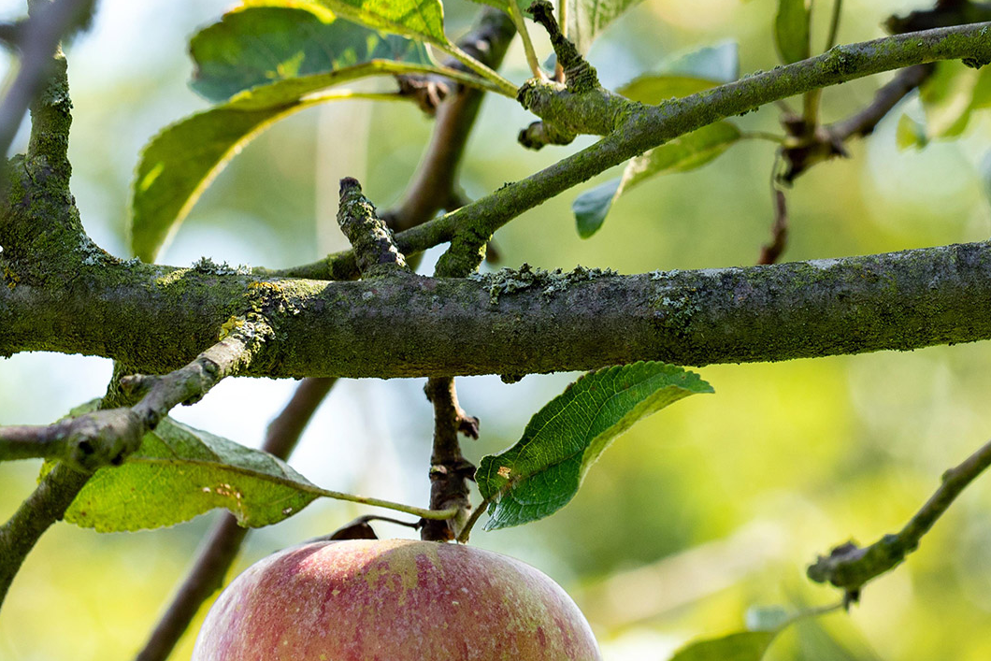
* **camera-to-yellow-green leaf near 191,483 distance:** 0.339 metres
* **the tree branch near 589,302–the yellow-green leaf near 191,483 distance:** 0.079 metres
